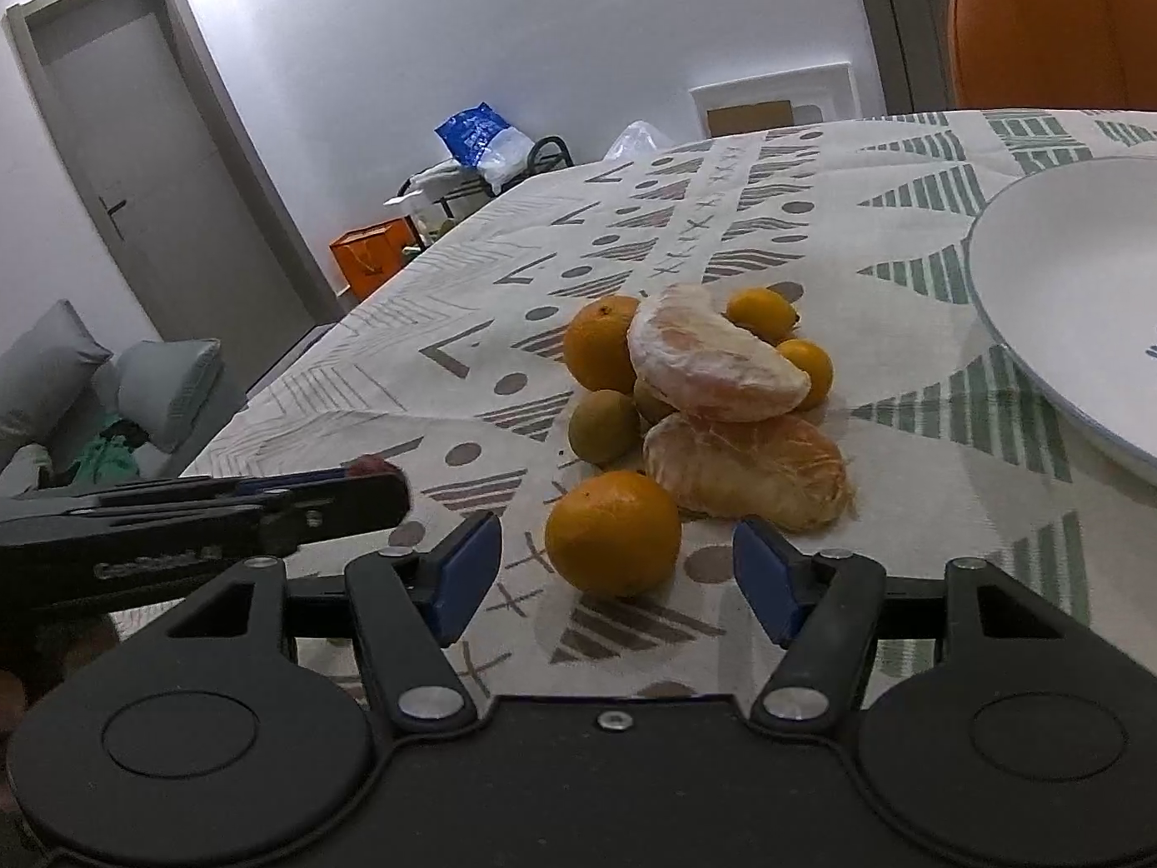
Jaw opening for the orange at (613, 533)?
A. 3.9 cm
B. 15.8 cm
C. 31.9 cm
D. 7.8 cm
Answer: A
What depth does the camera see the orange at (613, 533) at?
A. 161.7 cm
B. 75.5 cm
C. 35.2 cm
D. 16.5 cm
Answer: D
